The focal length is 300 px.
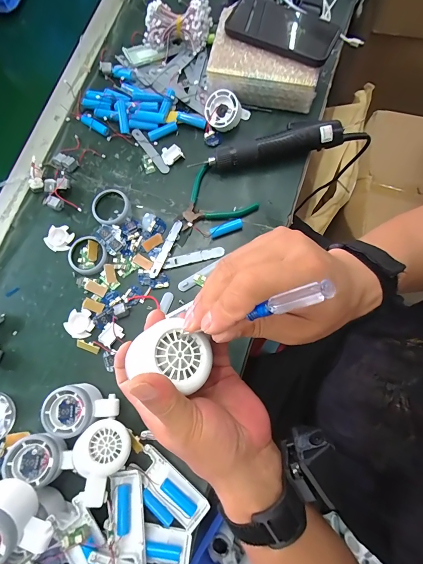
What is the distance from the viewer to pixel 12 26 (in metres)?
0.581

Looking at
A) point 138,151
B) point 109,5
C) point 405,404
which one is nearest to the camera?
point 405,404

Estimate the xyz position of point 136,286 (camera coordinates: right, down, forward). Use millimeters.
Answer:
(-111, 7, 447)

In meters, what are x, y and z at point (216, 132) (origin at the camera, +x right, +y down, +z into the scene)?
(0.008, -0.241, 0.492)

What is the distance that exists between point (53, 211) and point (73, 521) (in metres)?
0.417

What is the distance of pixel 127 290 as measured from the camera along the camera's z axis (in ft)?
1.465

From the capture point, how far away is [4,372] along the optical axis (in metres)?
0.421

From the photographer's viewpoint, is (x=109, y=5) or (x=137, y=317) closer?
(x=137, y=317)

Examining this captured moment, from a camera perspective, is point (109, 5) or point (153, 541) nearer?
point (153, 541)

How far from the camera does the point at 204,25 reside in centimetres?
50.2

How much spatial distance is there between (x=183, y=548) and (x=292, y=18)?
0.769 metres

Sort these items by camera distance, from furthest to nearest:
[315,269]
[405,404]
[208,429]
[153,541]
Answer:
[153,541] → [405,404] → [208,429] → [315,269]

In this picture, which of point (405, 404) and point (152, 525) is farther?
point (152, 525)

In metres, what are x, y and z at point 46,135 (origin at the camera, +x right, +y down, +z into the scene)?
(-0.273, -0.241, 0.499)

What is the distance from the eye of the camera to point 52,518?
335 millimetres

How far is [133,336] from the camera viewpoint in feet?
1.408

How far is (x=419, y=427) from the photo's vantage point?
0.250 meters

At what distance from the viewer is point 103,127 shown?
1.638ft

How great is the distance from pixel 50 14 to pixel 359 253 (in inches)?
30.92

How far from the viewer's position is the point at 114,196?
479 millimetres

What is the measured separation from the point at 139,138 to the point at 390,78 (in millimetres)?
1061

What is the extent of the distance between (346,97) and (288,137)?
1.023 m

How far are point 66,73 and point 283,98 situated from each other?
36.7 centimetres
